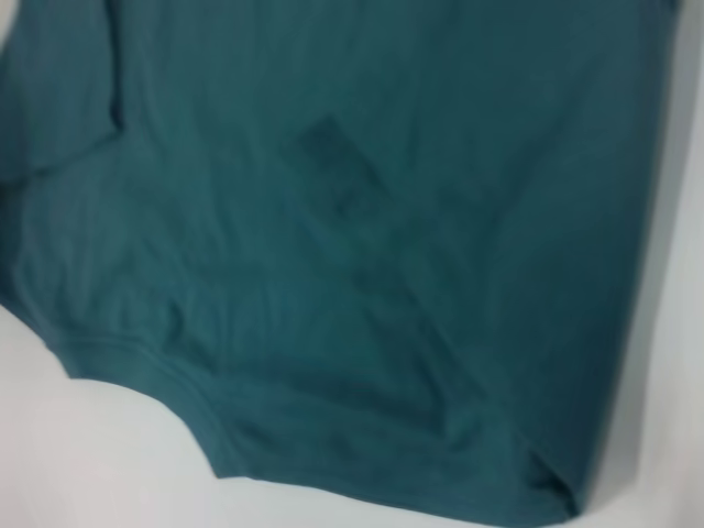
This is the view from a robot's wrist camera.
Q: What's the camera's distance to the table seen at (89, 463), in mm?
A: Approximately 396 mm.
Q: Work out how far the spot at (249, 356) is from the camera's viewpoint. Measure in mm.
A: Estimated at 325 mm.
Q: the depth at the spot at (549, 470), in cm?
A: It's about 23.8 cm away.
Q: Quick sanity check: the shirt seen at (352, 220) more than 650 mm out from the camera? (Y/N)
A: N
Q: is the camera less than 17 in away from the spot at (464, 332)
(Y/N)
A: Y
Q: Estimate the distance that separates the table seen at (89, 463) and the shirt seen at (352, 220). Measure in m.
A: 0.229 m or so.
